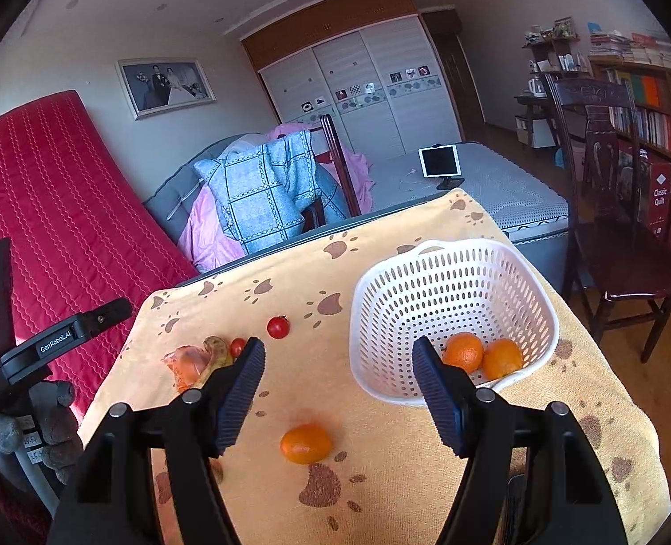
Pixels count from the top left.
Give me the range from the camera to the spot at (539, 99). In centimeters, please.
Around 154.2 centimeters.
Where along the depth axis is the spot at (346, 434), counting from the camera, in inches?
About 8.6 inches from the camera.
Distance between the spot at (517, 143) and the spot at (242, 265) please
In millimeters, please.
Just about 3857 millimeters.
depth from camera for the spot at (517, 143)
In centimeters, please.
Roughly 277.3 centimeters.
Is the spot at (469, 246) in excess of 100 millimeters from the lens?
Yes.
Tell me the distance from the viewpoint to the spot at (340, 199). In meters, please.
0.987 meters.
